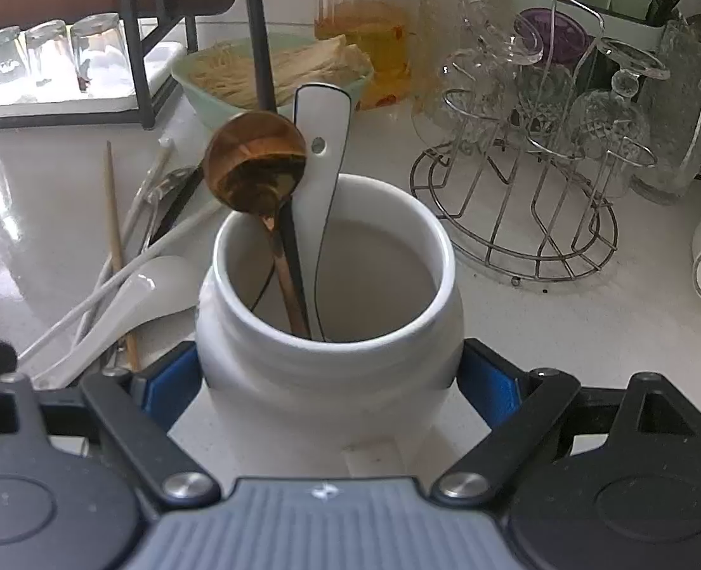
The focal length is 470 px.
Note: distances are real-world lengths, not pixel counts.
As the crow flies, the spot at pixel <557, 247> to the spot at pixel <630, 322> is 7.6 centimeters.
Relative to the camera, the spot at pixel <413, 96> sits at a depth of 44.0 centimeters.
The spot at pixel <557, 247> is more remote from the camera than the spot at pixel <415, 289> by 16.7 centimeters.
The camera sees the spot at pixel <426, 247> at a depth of 13.1 centimeters.
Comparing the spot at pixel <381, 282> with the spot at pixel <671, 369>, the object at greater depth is the spot at pixel <671, 369>.
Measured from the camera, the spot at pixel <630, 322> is 27.5 centimeters away.
